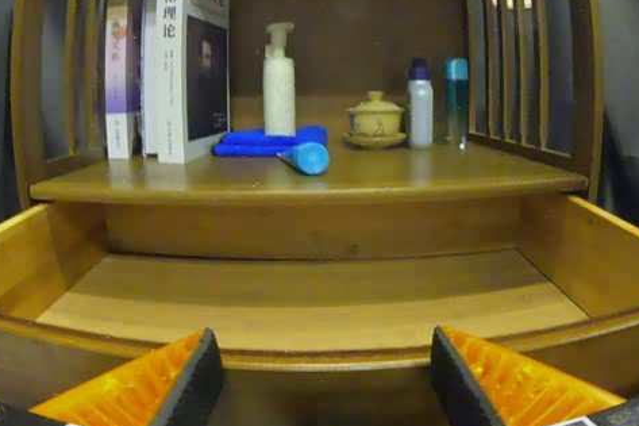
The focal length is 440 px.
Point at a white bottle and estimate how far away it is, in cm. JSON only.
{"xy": [280, 66], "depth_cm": 58.2}
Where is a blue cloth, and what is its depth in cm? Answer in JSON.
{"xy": [243, 144], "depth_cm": 55.1}
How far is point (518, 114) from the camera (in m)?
0.524
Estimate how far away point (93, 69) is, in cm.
47.9
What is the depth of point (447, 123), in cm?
62.6
